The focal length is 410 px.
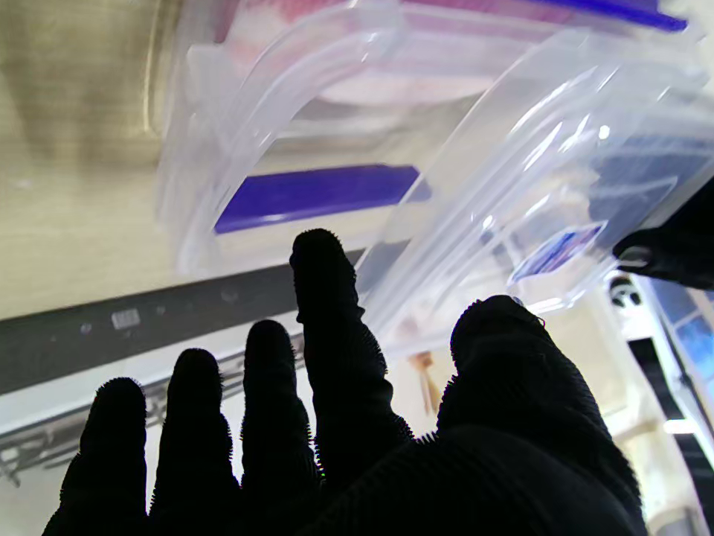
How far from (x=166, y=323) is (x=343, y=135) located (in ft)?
1.025

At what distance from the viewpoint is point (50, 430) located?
32.9 centimetres

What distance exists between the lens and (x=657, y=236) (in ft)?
0.848

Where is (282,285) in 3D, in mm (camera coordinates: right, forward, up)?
(-104, 555, -24)

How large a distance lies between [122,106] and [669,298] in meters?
1.570

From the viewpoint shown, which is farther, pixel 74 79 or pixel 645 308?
pixel 645 308

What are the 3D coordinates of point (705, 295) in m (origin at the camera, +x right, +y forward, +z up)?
(1.048, 1.381, -0.085)

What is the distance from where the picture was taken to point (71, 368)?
36.0cm

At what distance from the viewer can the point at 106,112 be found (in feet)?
0.497

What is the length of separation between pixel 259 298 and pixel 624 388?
0.784m

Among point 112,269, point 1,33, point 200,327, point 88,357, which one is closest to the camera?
point 1,33

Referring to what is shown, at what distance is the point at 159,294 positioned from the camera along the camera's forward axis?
44.0 cm

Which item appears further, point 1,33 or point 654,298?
point 654,298

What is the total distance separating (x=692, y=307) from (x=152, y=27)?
1.639 meters

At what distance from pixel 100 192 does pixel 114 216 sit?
0.033 metres

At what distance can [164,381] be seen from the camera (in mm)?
409

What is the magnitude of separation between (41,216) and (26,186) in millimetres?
34

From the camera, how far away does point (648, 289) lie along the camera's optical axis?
1323 millimetres

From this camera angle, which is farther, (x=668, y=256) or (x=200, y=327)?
(x=200, y=327)

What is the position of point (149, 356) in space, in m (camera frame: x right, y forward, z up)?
(-0.223, 0.410, -0.095)

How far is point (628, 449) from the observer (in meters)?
0.866

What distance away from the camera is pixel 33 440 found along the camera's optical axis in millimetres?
320

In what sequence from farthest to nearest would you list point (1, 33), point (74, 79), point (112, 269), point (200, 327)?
point (200, 327) > point (112, 269) > point (74, 79) > point (1, 33)
